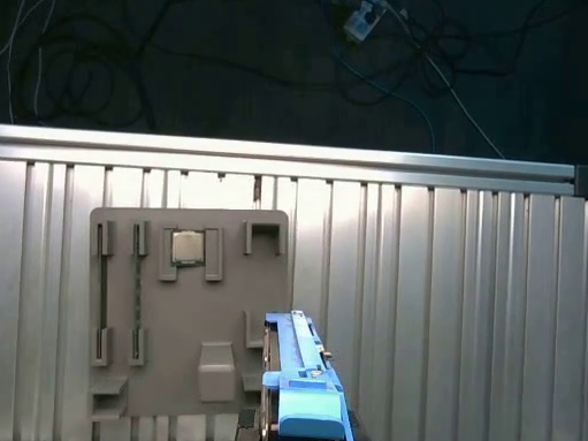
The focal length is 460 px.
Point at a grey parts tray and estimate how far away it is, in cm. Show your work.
Position in the image: (186, 281)
Edge pixels: (189, 210), (189, 413)
Apparent span = 413 - 210 = 203 px
Physical span ~ 21.6 cm
Depth = focal length * physical span / apparent span = 460 * 21.6 / 203 = 48.9 cm
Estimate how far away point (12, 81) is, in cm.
127.0
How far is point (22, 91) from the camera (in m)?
1.27
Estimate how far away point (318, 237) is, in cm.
50.9
